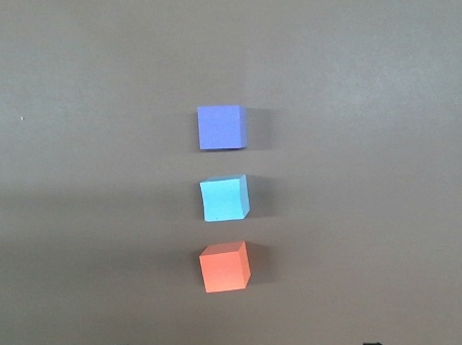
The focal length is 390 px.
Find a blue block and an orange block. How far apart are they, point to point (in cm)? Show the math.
Blue block: pixel (222, 123), depth: about 54.8 cm
Orange block: pixel (224, 261), depth: about 59.3 cm
Gap in the image plane: about 20.0 cm
Depth gap = 59.3 - 54.8 = 4.5 cm
Straight-line distance = sqrt(gap in the image plane^2 + depth gap^2) = sqrt(20.0^2 + 4.5^2) = 20.5 cm
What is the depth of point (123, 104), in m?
0.612
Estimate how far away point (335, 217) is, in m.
0.623
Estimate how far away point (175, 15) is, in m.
0.575
